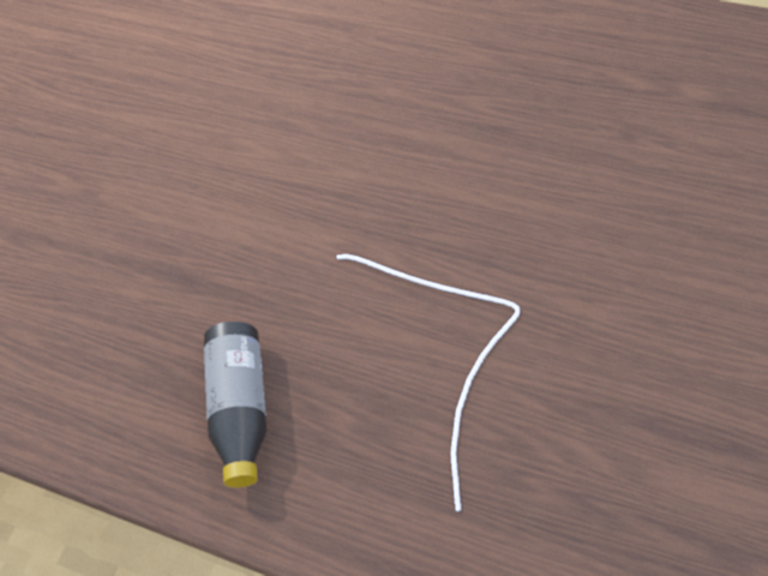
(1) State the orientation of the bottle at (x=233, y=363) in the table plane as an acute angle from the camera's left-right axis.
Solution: roughly 81°
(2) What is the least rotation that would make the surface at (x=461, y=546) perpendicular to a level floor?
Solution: roughly 90°
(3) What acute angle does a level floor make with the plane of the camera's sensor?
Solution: roughly 33°
